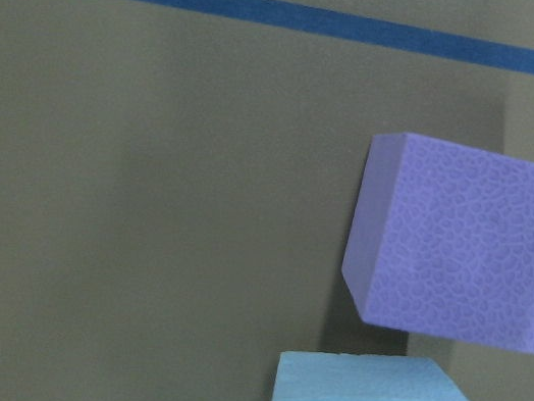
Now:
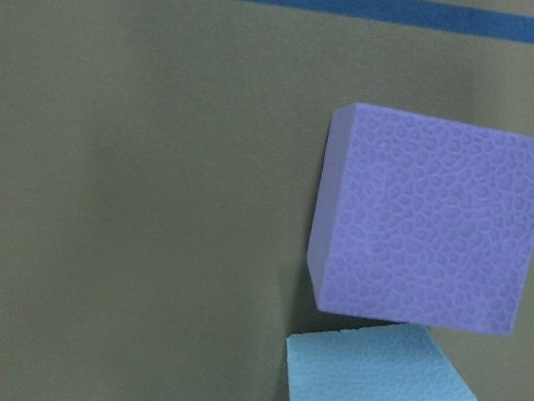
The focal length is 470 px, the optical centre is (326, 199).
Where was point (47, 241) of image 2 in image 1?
[100, 245]
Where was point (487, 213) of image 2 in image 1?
[521, 239]
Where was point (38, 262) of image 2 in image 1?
[90, 264]
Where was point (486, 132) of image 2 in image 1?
[524, 164]
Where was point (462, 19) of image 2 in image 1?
[496, 55]
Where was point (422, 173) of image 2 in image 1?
[463, 200]
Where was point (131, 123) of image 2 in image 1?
[185, 139]
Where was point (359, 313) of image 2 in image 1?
[399, 326]
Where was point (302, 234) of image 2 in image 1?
[337, 248]
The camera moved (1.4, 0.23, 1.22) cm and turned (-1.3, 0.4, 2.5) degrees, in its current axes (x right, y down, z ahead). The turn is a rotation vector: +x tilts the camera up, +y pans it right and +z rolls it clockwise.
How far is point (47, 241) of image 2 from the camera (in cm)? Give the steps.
Match in image 1: (100, 245)
Lens distortion: small
Without the rotation = (100, 245) rotated by (1.3, -0.4, -2.5) degrees = (98, 244)
Shift in x = 98 − 47 = 51 px
Pixels from centre = 98 − 326 = -228 px
Depth = (focal length × move right − pixels from centre × move ahead) ÷ shift = (470 × 1.4 − (-228) × 1.22) ÷ 51 = (658 − (-278.16)) ÷ 51 = 936.16 ÷ 51 = 18.4 cm
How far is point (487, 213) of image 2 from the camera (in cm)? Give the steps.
Match in image 1: (521, 239)
Lens distortion: small
Without the rotation = (521, 239) rotated by (1.3, -0.4, -2.5) degrees = (518, 220)
Shift in x = 518 − 487 = 31 px
Pixels from centre = 518 − 326 = 192 px
Depth = (focal length × move right − pixels from centre × move ahead) ÷ shift = (470 × 1.4 − 192 × 1.22) ÷ 31 = (658 − 234.24) ÷ 31 = 423.76 ÷ 31 = 13.7 cm
